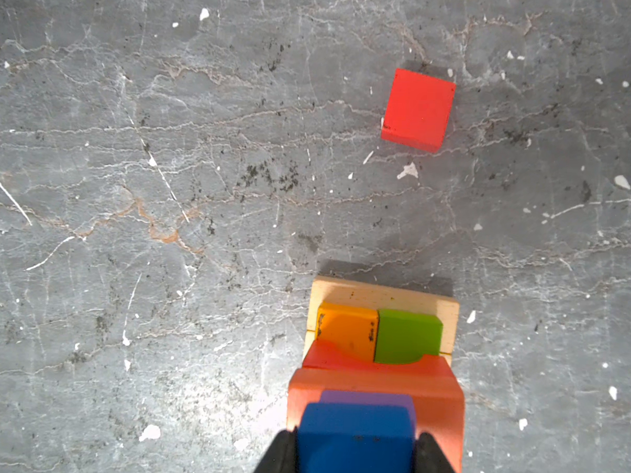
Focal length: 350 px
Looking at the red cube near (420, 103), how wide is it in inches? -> 1.2 inches
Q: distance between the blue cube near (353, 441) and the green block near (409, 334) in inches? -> 3.1 inches
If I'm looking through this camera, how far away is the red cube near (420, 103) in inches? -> 6.7 inches
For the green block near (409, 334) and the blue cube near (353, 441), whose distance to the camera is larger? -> the green block
